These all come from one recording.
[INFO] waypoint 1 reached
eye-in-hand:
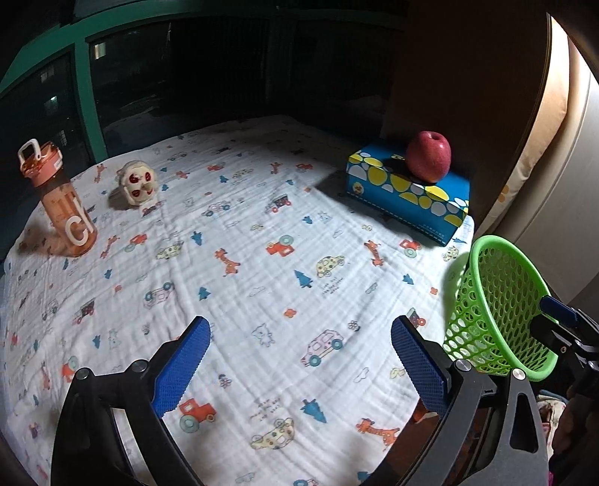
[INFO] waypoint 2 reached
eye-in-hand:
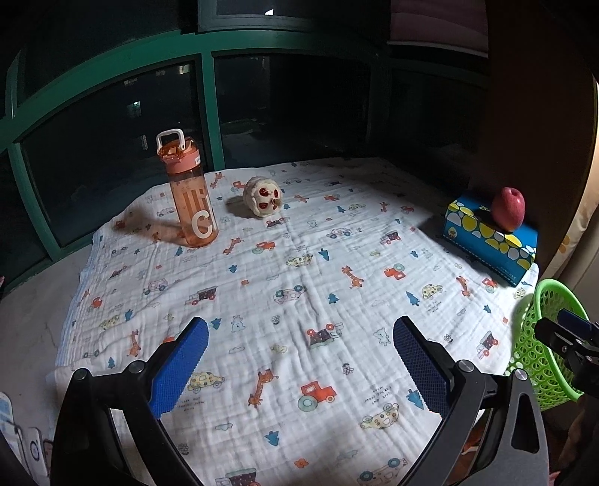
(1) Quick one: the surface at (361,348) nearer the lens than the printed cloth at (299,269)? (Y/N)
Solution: Y.
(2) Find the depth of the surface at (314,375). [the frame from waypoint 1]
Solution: 21.7cm.
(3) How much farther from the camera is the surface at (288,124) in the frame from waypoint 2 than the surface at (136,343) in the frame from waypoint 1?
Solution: 42.6cm.
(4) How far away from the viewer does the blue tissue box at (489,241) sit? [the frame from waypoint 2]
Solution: 33.8cm.
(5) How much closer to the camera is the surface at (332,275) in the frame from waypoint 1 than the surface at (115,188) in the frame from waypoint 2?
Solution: 17.4cm.
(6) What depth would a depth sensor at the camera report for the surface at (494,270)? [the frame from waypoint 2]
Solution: 35.2cm.
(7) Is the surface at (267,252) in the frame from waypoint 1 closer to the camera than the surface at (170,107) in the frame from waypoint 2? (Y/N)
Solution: Y.
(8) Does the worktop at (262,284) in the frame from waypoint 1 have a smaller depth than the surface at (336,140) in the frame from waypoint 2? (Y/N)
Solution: Y.
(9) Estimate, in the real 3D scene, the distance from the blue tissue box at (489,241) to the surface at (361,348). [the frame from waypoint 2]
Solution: 33.4cm.
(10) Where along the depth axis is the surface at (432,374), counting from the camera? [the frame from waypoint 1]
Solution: 6.7cm.
